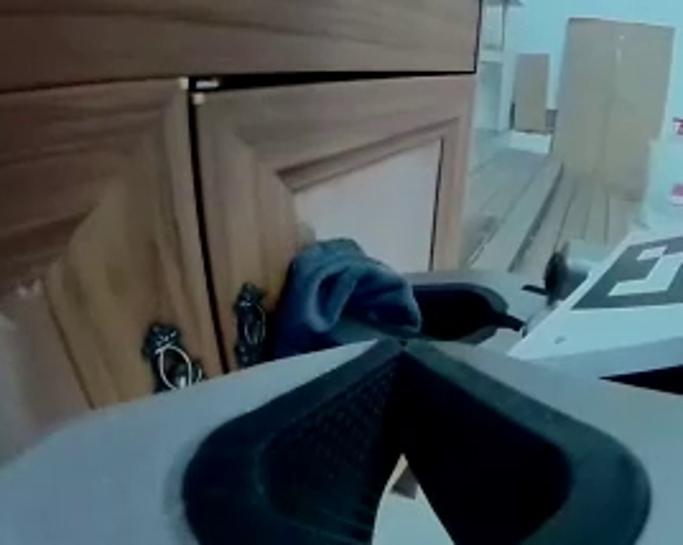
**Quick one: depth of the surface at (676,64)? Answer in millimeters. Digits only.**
1374

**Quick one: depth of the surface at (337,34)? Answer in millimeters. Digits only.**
151

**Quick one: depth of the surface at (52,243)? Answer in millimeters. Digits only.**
98

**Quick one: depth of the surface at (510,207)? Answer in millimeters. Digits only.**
1252

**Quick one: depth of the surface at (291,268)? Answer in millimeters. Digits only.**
187

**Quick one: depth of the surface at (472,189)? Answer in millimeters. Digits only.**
1385

